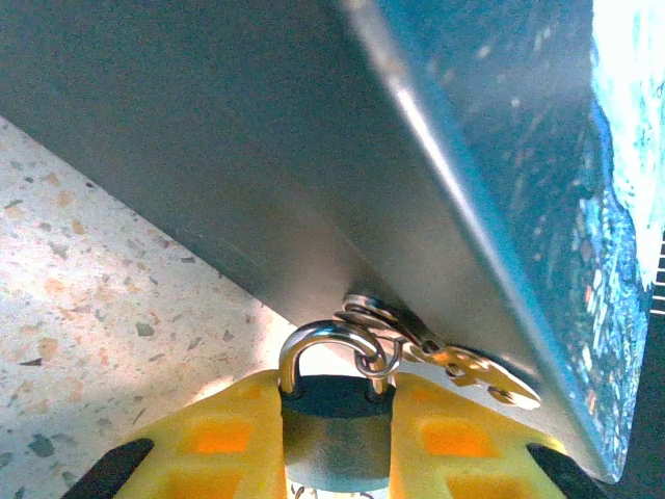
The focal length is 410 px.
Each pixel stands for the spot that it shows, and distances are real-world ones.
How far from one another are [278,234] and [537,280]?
1.50 inches

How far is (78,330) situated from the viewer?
78mm

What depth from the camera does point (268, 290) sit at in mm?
97

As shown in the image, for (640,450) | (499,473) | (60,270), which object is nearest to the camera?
(499,473)

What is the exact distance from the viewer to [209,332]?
9.9 cm

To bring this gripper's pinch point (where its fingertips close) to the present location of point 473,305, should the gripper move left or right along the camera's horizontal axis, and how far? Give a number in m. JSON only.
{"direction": "right", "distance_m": 0.018}

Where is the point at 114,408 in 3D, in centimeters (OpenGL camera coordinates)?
(-4.5, -3.3, -8.3)

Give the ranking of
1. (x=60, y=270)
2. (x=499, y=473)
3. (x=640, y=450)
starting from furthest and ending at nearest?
1. (x=640, y=450)
2. (x=60, y=270)
3. (x=499, y=473)

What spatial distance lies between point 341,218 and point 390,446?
0.159 ft

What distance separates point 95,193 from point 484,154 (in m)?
0.07

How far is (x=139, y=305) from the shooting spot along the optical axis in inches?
3.38

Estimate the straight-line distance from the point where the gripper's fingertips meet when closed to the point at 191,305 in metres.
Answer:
0.04

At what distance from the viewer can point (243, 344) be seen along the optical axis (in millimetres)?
106

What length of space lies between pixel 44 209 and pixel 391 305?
0.212ft

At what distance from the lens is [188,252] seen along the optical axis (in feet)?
0.30

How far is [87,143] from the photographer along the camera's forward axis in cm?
6.5

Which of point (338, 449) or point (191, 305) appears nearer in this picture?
point (338, 449)

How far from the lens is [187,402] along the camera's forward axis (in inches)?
3.76

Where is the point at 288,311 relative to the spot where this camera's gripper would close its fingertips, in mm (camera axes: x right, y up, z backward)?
(-13, 18, -12)

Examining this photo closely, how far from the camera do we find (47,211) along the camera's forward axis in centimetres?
7.3

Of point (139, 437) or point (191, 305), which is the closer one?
point (139, 437)

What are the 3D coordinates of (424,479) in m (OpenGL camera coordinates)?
(0.013, -0.032, -0.056)

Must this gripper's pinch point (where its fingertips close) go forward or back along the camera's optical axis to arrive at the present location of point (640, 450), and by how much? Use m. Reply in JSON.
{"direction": "forward", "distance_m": 0.407}

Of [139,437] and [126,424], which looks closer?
[139,437]

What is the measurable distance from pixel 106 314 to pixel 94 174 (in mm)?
28

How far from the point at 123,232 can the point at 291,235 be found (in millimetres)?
41

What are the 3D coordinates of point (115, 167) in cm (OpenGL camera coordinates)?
(-3.7, 1.4, -6.8)
